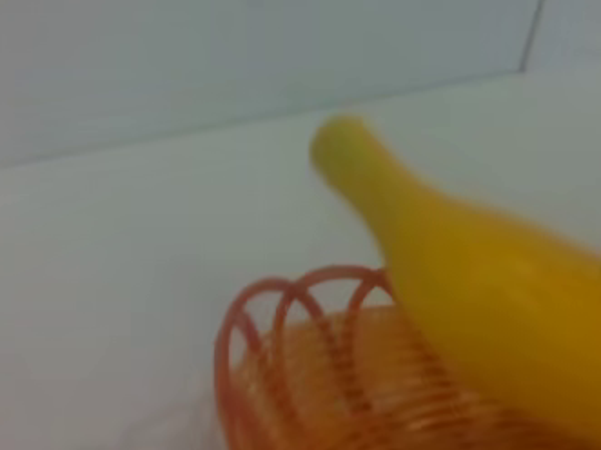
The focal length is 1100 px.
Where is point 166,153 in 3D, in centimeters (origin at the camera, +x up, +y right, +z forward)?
(3.2, -6.1, 49.5)

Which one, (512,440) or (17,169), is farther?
(17,169)

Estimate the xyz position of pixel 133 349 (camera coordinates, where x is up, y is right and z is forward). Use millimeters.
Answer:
(-41, -55, 363)

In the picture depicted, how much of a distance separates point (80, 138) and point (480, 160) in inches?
7.91

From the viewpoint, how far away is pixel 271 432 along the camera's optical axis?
297 mm

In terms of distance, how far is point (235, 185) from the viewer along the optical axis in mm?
481

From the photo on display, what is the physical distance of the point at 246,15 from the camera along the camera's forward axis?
1.638 feet

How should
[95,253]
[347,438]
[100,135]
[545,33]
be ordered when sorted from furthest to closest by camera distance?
1. [545,33]
2. [100,135]
3. [95,253]
4. [347,438]

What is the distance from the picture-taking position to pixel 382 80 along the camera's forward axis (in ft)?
1.939

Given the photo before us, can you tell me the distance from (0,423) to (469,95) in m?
0.385

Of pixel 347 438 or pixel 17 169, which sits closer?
pixel 347 438

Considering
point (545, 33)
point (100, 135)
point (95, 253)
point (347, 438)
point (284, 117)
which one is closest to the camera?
point (347, 438)

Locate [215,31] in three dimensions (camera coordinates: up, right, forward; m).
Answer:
(0.087, -0.038, 0.491)

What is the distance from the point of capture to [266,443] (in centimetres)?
28.7

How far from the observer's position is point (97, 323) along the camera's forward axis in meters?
0.372

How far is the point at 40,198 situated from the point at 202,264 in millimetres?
75

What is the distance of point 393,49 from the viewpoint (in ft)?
1.910

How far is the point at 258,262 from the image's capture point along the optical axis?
0.427 meters

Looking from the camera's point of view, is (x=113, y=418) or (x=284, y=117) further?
(x=284, y=117)

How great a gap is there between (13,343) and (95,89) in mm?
147

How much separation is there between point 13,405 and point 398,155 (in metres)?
0.266

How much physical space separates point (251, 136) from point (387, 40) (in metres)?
0.100

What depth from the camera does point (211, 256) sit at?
0.425 meters
